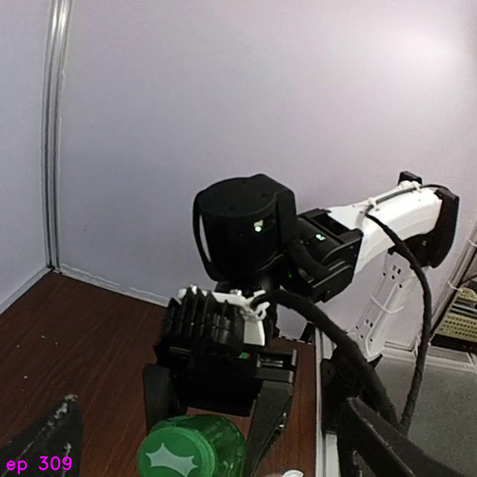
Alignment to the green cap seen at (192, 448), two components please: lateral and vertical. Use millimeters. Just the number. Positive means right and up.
(-7, -34)
